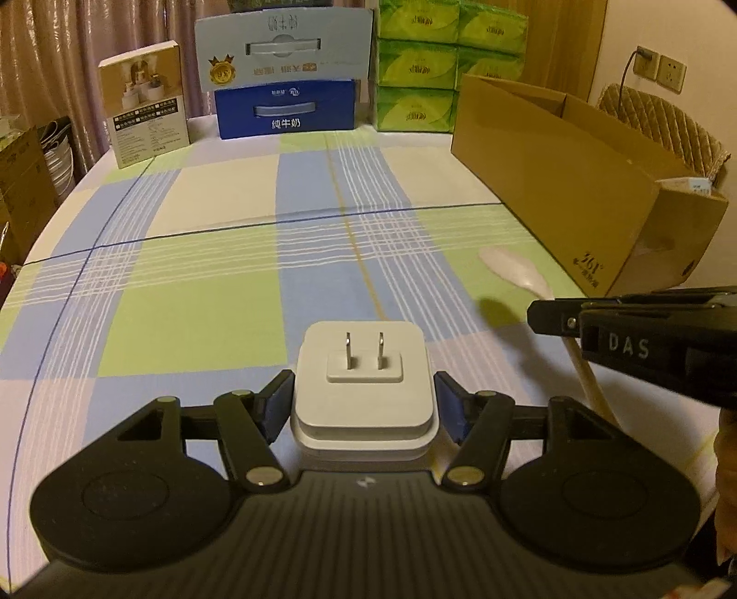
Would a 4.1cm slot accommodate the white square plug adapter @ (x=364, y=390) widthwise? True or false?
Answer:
False
